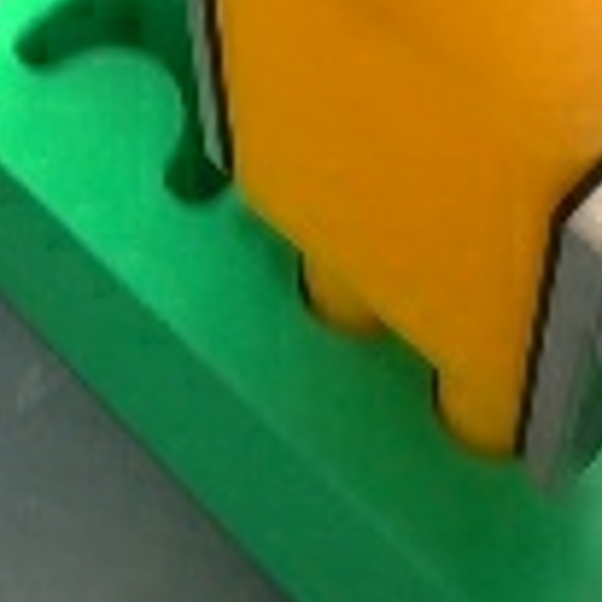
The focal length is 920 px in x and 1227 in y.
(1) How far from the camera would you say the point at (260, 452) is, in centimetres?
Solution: 16.7cm
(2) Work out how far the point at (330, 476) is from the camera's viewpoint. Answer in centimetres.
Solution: 15.1cm
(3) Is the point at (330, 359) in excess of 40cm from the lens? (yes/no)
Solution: no
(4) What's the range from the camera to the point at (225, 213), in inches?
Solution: 7.2in
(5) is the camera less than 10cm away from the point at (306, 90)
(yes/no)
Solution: no
